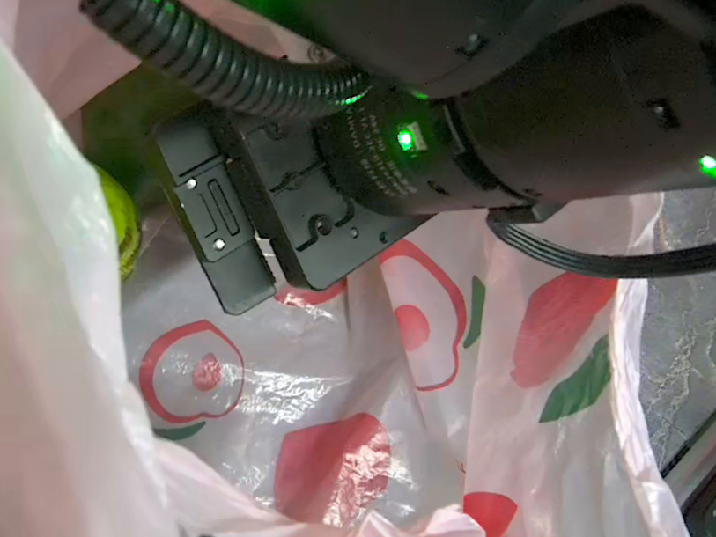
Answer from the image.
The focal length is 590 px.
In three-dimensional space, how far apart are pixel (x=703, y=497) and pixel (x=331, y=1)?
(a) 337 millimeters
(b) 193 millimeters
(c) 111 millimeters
(a) 337 millimeters

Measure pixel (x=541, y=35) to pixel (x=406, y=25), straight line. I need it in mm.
18 millimeters

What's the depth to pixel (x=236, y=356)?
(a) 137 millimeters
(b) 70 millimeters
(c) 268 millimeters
(c) 268 millimeters

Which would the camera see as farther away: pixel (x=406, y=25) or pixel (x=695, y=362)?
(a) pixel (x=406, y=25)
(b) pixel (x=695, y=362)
(b) pixel (x=695, y=362)

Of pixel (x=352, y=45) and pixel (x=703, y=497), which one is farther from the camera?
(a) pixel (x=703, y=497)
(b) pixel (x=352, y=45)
(a) pixel (x=703, y=497)

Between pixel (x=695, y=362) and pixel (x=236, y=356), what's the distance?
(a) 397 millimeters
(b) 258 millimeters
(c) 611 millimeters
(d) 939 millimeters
(b) 258 millimeters

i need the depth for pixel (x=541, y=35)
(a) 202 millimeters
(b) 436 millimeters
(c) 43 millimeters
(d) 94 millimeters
(d) 94 millimeters

